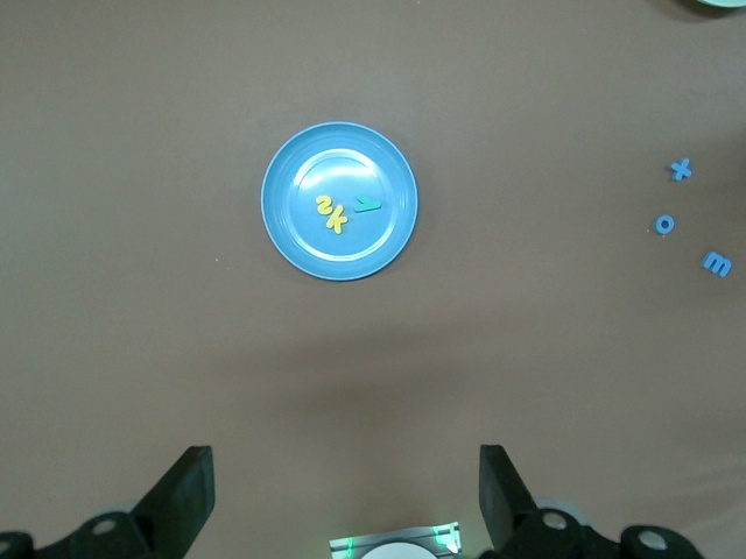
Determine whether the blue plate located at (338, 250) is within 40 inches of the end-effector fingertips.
yes

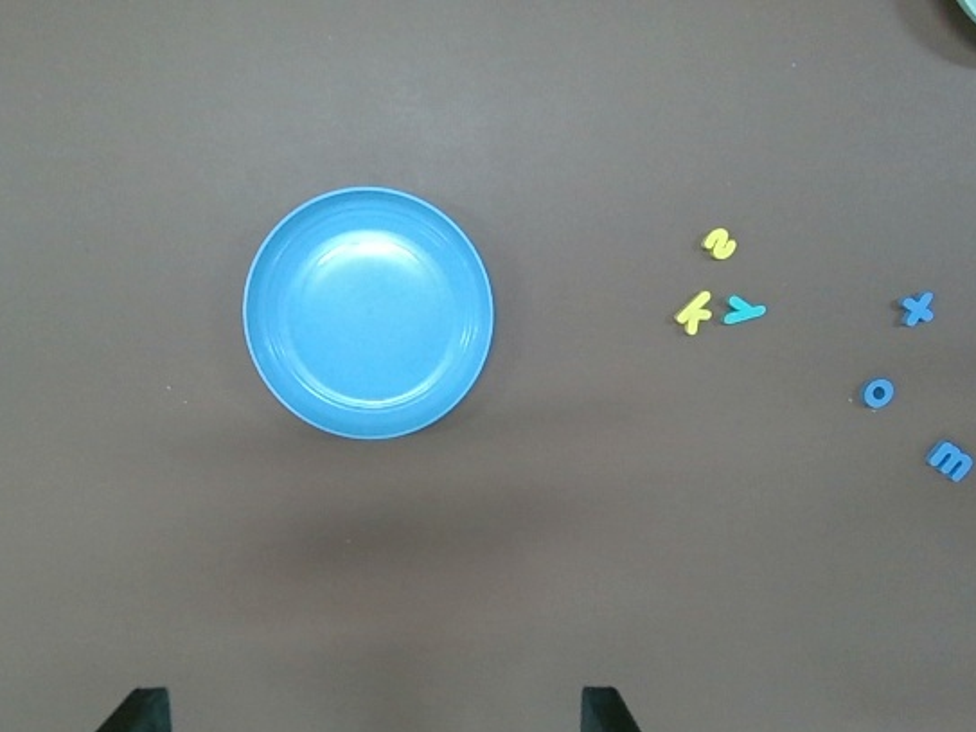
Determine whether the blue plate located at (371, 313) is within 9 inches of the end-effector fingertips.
no

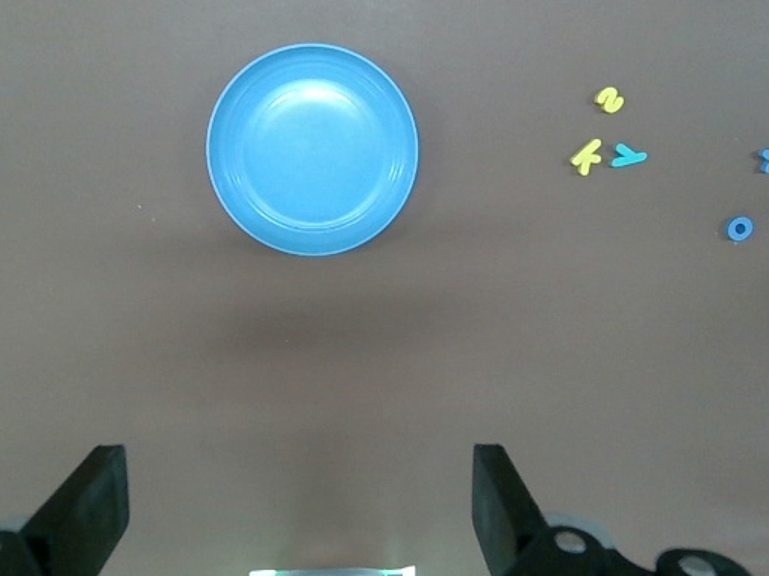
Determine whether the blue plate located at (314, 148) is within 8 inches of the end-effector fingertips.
no

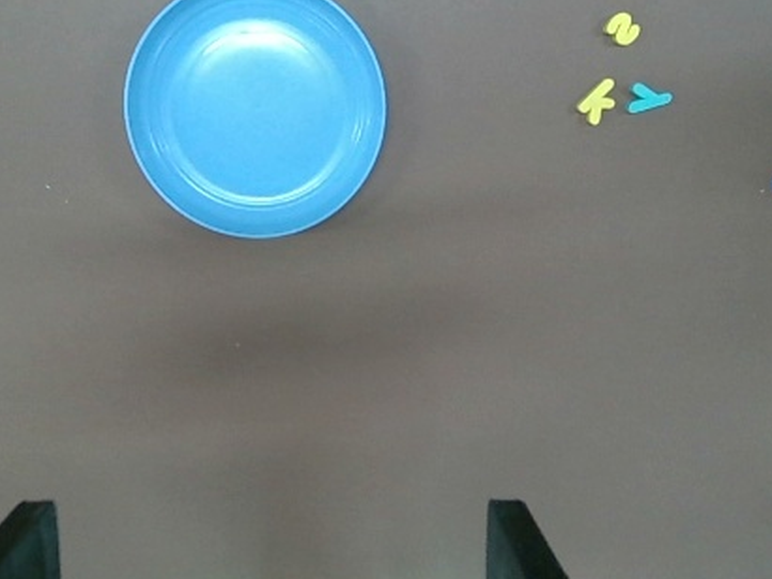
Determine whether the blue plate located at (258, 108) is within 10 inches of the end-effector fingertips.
no

